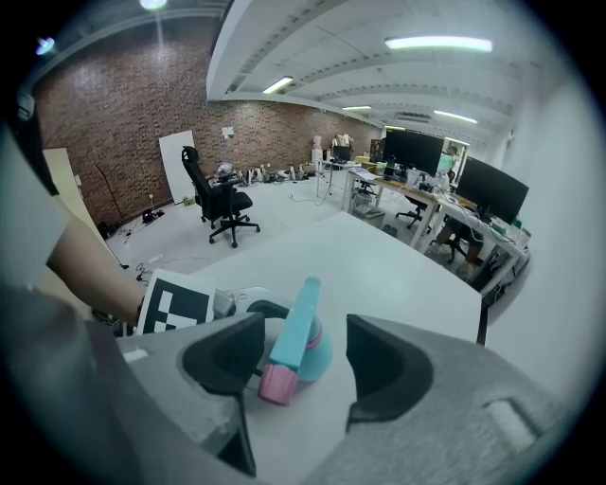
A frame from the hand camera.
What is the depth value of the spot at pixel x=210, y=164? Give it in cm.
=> I'd estimate 327.8 cm.
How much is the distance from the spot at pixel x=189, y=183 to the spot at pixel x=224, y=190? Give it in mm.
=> approx 2624 mm
